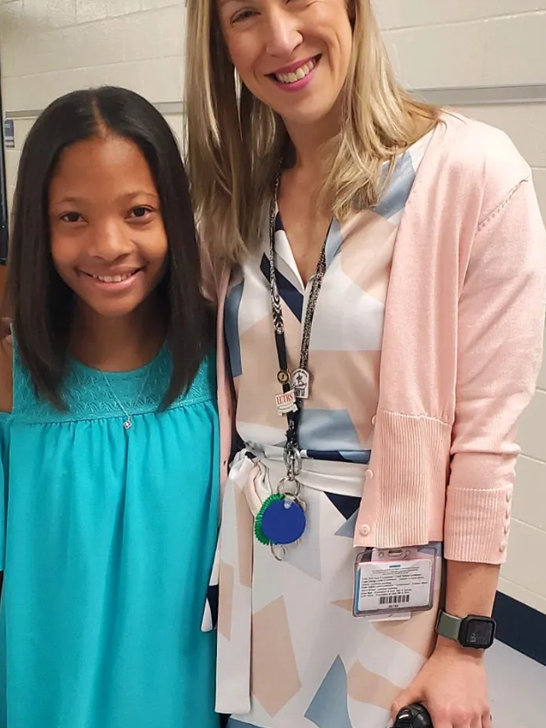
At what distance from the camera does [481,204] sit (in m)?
1.09

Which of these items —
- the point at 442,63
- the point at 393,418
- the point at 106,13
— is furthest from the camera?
the point at 106,13

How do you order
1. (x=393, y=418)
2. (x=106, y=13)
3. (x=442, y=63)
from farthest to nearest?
(x=106, y=13) > (x=442, y=63) > (x=393, y=418)

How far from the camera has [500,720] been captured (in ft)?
8.46

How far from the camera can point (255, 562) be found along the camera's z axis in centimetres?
117

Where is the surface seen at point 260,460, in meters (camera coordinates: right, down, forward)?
(-0.02, 0.11, 1.20)

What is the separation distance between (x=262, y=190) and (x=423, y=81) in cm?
207

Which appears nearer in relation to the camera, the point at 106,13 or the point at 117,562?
the point at 117,562

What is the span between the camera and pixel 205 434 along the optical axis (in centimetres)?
121

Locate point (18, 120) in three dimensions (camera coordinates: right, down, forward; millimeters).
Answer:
(-1507, -1438, 6079)

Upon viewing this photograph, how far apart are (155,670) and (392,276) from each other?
0.53 m

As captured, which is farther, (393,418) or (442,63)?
(442,63)

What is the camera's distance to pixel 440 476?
1118 millimetres

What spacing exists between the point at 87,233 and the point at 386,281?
333mm

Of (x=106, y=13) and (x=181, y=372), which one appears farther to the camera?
(x=106, y=13)

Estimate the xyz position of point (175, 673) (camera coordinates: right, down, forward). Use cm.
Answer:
(-12, 37, 118)

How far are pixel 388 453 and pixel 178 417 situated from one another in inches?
10.3

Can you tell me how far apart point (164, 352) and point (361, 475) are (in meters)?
0.28

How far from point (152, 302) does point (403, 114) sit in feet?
1.20

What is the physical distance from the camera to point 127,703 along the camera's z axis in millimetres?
1156

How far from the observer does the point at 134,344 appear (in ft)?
4.02

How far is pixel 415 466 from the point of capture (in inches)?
43.1

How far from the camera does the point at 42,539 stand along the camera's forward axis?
1.16 metres
